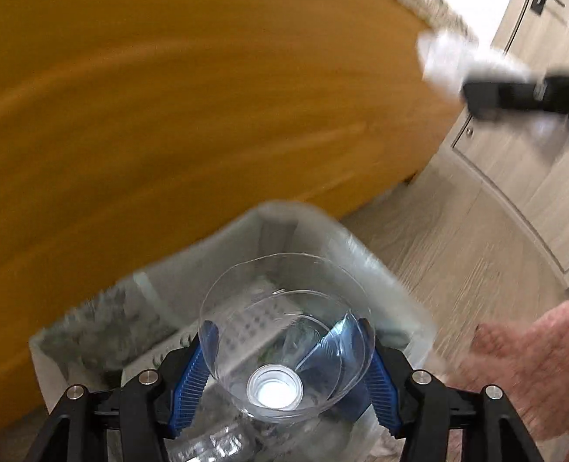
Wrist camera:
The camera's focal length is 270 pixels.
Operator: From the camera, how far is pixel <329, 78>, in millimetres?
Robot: approx. 163mm
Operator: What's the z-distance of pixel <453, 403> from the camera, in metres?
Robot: approx. 0.057m
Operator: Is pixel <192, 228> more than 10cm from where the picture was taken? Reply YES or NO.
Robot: YES
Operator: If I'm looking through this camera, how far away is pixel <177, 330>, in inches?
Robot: approx. 9.1in
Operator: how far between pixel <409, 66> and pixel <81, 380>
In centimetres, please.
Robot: approx. 40.7cm
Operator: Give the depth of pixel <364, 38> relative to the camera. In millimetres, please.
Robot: approx. 149mm
